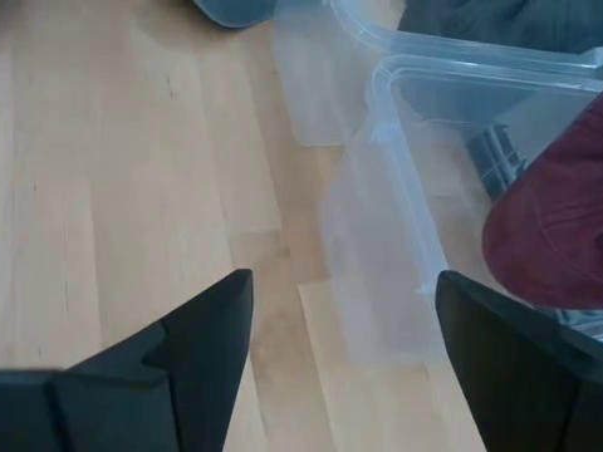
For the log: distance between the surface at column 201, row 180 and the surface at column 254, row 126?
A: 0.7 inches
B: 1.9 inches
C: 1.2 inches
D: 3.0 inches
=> D
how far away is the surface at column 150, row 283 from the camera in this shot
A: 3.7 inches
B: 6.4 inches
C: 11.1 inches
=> C
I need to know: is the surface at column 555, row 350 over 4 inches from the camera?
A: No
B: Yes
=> A
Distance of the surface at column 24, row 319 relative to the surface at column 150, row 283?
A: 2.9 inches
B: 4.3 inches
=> A
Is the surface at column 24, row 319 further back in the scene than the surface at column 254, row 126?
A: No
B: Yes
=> A
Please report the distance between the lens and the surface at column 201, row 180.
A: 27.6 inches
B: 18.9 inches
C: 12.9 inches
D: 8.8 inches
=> C
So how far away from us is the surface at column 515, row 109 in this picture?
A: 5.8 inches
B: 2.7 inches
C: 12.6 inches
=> C
